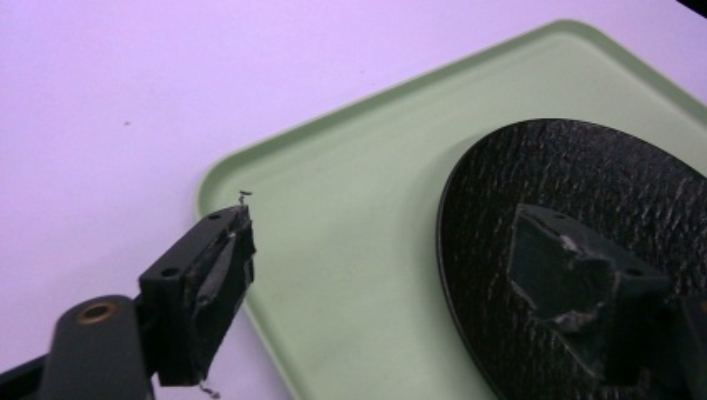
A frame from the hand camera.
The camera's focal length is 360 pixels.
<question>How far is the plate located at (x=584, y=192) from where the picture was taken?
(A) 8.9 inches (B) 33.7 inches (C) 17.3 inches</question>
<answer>A</answer>
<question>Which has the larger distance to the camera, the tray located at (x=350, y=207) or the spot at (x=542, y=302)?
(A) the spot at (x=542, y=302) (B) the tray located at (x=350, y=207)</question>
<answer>B</answer>
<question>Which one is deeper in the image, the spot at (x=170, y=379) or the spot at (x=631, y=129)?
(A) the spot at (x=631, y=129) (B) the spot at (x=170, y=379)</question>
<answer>A</answer>
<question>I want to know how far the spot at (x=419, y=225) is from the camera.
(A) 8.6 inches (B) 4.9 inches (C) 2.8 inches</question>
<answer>A</answer>
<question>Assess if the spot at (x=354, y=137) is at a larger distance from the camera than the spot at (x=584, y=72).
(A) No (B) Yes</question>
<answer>A</answer>
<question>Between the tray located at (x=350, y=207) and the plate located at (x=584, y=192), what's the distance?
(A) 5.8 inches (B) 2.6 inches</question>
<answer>A</answer>
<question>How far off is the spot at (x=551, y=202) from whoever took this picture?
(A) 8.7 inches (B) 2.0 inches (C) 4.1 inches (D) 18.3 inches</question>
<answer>A</answer>
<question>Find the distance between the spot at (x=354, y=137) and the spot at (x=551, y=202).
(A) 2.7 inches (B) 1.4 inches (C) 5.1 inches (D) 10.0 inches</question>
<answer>C</answer>
